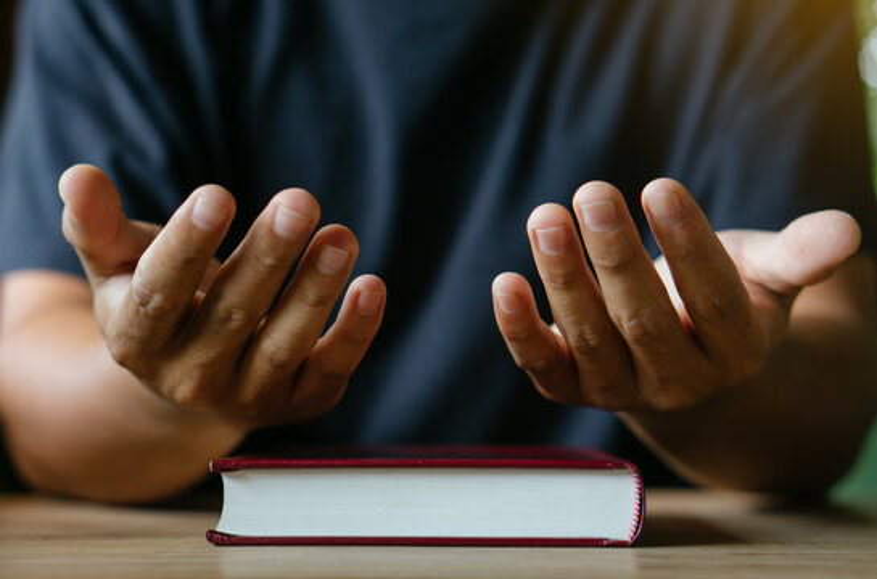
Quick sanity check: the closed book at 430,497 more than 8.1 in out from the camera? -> yes
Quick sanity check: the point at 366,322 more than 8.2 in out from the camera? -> yes
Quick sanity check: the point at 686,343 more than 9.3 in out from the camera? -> yes
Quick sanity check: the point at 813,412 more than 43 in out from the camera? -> no
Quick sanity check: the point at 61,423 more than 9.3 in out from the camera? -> yes
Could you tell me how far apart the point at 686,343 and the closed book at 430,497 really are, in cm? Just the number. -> 11.4
